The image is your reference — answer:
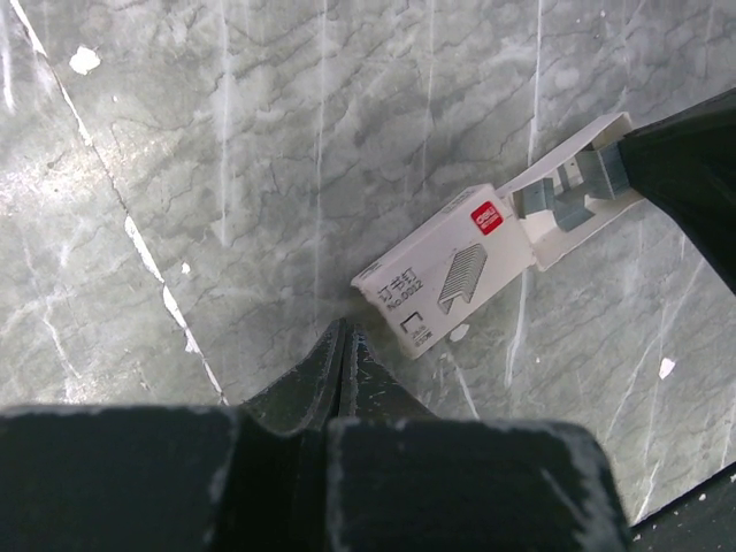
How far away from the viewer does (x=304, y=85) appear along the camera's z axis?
0.443ft

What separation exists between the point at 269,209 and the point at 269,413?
0.079 metres

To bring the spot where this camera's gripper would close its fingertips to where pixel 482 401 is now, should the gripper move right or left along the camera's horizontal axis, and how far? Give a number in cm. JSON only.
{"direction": "right", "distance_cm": 5.1}

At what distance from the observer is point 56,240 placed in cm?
12.5

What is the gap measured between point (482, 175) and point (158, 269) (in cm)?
11.0

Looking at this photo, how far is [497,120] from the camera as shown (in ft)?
0.505

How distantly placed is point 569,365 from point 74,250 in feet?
0.594

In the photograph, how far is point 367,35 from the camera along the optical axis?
13.7 centimetres

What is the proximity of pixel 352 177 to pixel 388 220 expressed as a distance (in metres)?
0.018

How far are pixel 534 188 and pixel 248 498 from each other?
144mm

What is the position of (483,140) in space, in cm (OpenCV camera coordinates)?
(4.0, -4.7, 15.4)

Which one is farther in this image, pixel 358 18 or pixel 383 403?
pixel 358 18

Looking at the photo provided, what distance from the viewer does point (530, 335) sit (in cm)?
17.5

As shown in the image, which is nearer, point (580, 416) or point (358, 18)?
point (358, 18)

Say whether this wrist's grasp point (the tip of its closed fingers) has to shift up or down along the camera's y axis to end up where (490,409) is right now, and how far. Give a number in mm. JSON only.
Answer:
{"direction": "down", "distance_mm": 34}

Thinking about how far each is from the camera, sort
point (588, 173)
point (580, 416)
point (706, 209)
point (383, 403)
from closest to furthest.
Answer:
point (383, 403) < point (706, 209) < point (588, 173) < point (580, 416)

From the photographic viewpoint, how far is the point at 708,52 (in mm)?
172

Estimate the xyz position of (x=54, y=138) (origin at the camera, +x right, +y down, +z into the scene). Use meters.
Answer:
(-0.084, -0.038, 0.120)

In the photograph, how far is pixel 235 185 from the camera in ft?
0.443

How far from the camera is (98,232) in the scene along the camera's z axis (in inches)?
5.02

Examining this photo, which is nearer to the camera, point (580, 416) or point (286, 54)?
point (286, 54)

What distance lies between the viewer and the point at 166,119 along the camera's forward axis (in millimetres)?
127

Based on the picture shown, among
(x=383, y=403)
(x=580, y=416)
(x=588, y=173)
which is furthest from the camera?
(x=580, y=416)

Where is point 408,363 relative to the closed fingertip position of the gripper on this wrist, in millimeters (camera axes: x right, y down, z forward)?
(21, 13, 14)

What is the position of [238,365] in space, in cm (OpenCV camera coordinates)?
(-4.1, 2.8, 14.6)

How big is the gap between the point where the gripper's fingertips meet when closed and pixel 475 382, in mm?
57

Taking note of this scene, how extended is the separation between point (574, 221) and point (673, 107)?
0.214ft
